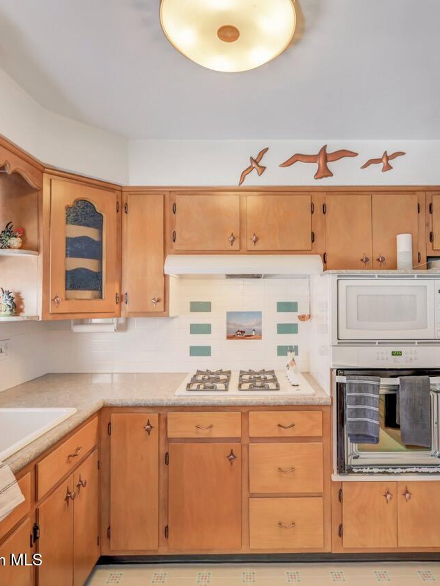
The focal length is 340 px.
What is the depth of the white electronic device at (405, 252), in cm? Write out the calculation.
Opposite edges: (404, 233), (405, 271)
Real size ≈ 22.7 cm
Apparent size = sqrt((405 - 404)^2 + (271 - 233)^2) = 38 px
Depth = focal length * real size / apparent size = 340 * 22.7 / 38 = 203.1 cm
